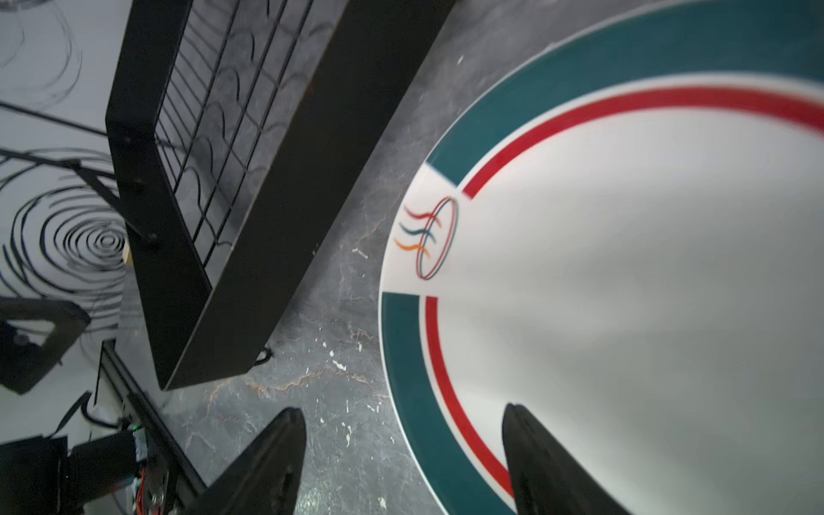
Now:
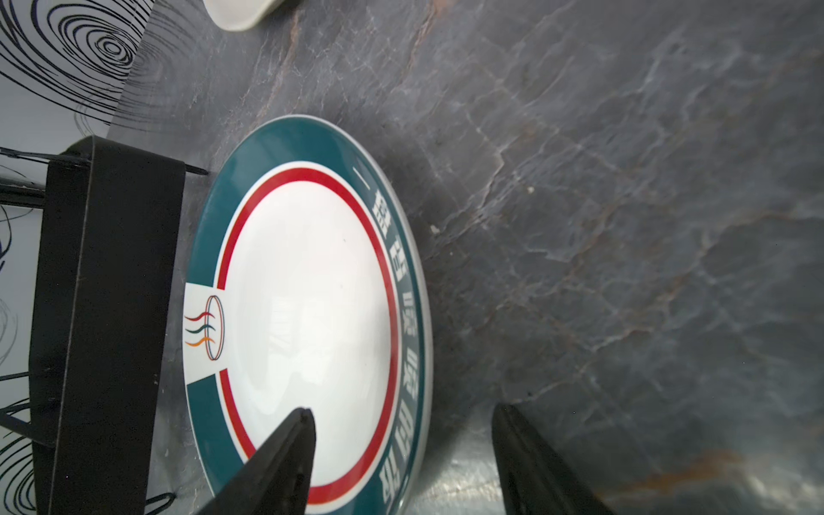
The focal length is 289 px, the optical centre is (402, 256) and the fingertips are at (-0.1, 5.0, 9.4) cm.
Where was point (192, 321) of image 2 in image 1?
[412, 217]
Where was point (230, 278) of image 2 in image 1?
[487, 191]
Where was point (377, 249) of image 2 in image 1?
out of view
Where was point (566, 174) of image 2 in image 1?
out of view
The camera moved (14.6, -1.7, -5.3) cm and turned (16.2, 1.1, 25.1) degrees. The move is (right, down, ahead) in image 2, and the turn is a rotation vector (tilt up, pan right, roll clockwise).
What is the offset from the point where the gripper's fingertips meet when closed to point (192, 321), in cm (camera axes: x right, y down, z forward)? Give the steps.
Same point in image 1: (412, 217)
Lens distortion: small
Without the rotation = (412, 217) rotated by (-16.2, -1.1, -25.1) degrees = (407, 297)
Shift in x = 407 - 192 = 215 px
Pixels from centre = 407 - 402 = 5 px
Depth = (focal length * move right - pixels from centre * move ahead) / shift = (289 * 14.6 - 5 * (-5.3)) / 215 = (4219.4 - (-26.5)) / 215 = 4245.9 / 215 = 19.7 cm
Right of the camera ≈ -14.3 cm
Down from the camera ≈ 4.2 cm
From the fingertips = (right, down, depth) - fingertips = (-14.3, 4.2, 19.7) - (-0.1, 5.0, 9.4) = (-14.2, -0.8, 10.3) cm
Between the fingers? no
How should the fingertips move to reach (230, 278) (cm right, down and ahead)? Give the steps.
Same point in image 1: (487, 191)
Lens distortion: small
Without the rotation = (487, 191) rotated by (-16.2, -1.1, -25.1) degrees = (461, 244)
Shift in x = 461 - 230 = 231 px
Pixels from centre = 461 - 402 = 59 px
Depth = (focal length * move right - pixels from centre * move ahead) / shift = (289 * 14.6 - 59 * (-5.3)) / 231 = (4219.4 - (-312.7)) / 231 = 4532.1 / 231 = 19.6 cm
Right of the camera = (x - centre x) * depth / focal length = (230 - 402) * 19.6 / 289 = -11.7 cm
Down from the camera = (y - centre y) * depth / focal length = (278 - 256) * 19.6 / 289 = 1.5 cm
From the fingertips = (right, down, depth) - fingertips = (-11.7, 1.5, 19.6) - (-0.1, 5.0, 9.4) = (-11.6, -3.5, 10.2) cm
Between the fingers? no
